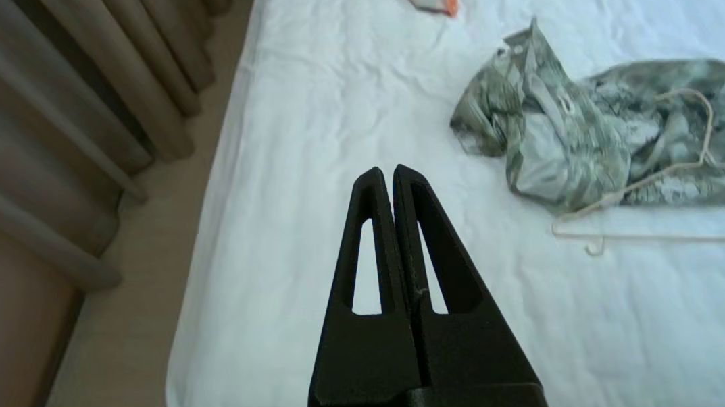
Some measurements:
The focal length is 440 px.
Input: depth from camera for the surface at x=680, y=13
I need it in centimeters. Number only.
Output: 78.5
Input: What distance is there between the surface at x=401, y=3 and the surface at x=596, y=288? I need it in centimeters. Number only.
Output: 68.0
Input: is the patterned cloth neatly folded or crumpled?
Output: crumpled
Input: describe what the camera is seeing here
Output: A black gripper is over a sheet-covered surface with a patterned cloth and a hanger on the right, and curtains on the left.
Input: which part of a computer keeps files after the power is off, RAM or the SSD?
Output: the SSD
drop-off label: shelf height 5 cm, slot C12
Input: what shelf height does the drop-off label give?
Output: 5 cm
Input: Say how far the surface at x=709, y=316 is from the shirt at x=565, y=136. I need it in centimeters. Number only.
Output: 28.7
Input: What's the camera's distance to the shirt at x=565, y=136? I need it in centimeters. Number only.
Output: 64.5
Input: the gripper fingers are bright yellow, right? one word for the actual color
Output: Black
